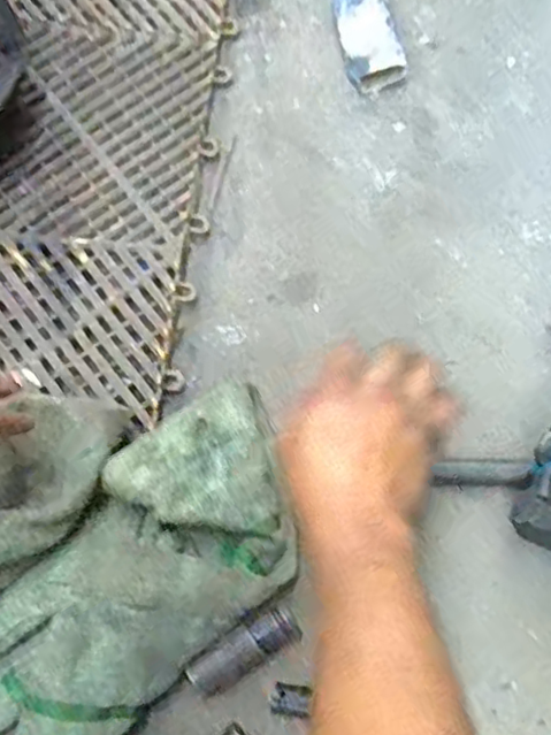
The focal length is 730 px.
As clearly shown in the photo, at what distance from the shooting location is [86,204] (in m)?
0.608

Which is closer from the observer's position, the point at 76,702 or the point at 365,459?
the point at 365,459

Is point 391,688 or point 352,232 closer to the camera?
point 391,688

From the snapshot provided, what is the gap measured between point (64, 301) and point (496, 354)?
0.335m

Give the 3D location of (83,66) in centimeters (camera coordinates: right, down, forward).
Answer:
(-15.9, -24.8, 65.2)

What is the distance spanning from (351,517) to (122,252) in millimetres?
319

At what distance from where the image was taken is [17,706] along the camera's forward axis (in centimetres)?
43.8

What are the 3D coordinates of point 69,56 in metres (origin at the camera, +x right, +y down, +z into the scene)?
(-0.170, -0.256, 0.653)

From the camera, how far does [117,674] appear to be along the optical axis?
1.452ft

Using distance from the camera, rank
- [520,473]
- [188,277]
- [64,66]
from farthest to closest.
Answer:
[64,66], [188,277], [520,473]

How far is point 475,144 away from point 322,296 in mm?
189

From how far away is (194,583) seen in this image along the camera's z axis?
1.520 ft

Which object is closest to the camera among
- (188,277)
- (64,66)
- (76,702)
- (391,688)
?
(391,688)

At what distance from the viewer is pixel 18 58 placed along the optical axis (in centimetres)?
60.2

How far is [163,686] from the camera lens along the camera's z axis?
46.0 centimetres

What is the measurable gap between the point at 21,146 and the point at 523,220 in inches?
15.86

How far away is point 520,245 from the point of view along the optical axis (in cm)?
59.3

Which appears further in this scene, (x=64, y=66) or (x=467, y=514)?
(x=64, y=66)

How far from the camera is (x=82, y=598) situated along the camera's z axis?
0.449 metres

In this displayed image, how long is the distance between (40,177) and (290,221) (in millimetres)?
203

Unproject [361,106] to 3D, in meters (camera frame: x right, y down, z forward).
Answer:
(0.075, -0.219, 0.649)

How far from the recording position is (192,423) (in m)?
0.490

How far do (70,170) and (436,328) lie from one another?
0.318 meters
